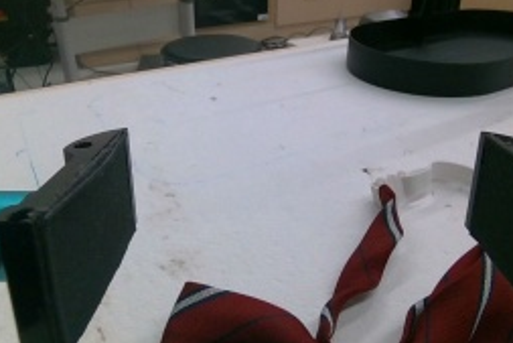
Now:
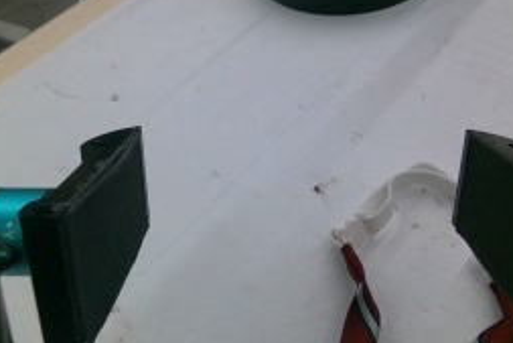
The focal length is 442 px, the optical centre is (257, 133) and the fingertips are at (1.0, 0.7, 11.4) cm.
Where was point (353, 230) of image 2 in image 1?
[392, 181]
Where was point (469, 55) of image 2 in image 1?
out of view
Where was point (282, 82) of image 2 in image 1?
[352, 115]
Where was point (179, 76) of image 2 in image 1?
[269, 98]
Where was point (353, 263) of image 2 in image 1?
[385, 193]
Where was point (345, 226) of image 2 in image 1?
[386, 177]
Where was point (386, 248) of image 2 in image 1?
[419, 211]
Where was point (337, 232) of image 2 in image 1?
[377, 180]
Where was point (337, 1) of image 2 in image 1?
[410, 82]
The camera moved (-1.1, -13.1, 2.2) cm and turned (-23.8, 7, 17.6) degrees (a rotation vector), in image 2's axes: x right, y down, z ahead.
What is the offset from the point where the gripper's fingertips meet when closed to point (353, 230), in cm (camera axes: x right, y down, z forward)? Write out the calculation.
Same point in image 1: (392, 181)
Lens distortion: small
Corrected for the turn = (392, 181) rotated by (23.8, -7, -17.6) degrees = (321, -40)
Disparity in y = -40 - 230 = -270 px
Pixels from centre = -40 - 133 = -173 px
Depth = (focal length * move down - pixels from centre * move ahead) / disparity = (442 * (-13.1) - (-173) * 2.2) / (-270) = (-5790.2 - (-380.6)) / (-270) = -5409.6 / (-270) = 20.0 cm
Right of the camera = (x - centre x) * depth / focal length = (353 - 257) * 20.0 / 442 = 4.3 cm
Down from the camera = (y - centre y) * depth / focal length = (230 - 133) * 20.0 / 442 = 4.4 cm
From the fingertips = (right, down, depth) - fingertips = (4.3, 4.4, 20.0) - (1.0, 0.7, 11.4) = (3.3, 3.7, 8.6) cm
Between the fingers? no
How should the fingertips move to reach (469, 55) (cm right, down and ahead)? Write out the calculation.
Same point in image 1: out of view, so can't triangulate
Depth by eye ≈ 27.3 cm
Right of the camera = (x - centre x) * depth / focal length = (469 - 257) * 27.3 / 442 = 13.1 cm
Down from the camera = (y - centre y) * depth / focal length = (55 - 133) * 27.3 / 442 = -4.8 cm
From the fingertips = (right, down, depth) - fingertips = (13.1, -4.8, 27.3) - (1.0, 0.7, 11.4) = (12.1, -5.5, 15.9) cm
Between the fingers? no
